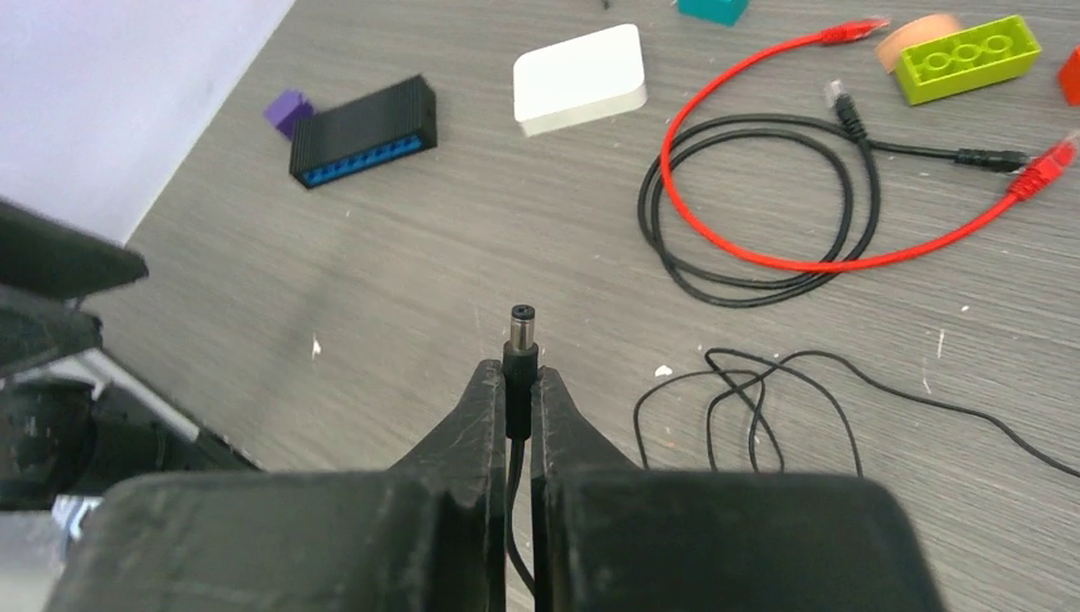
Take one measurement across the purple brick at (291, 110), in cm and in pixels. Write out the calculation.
Physical span ≈ 4.1 cm
Edge pixels: (275, 127), (304, 97)
Apparent span = √((304 − 275)² + (127 − 97)²) = 42 px
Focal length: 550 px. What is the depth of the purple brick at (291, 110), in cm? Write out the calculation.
Depth = focal length × physical span ÷ apparent span = 550 × 4.1 ÷ 42 = 53.7 cm
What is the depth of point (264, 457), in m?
0.427
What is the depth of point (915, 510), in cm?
28.0
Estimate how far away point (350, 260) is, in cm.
47.3
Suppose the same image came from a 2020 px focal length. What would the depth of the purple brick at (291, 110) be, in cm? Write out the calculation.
Depth = focal length × physical span ÷ apparent span = 2020 × 4.1 ÷ 42 = 197.2 cm
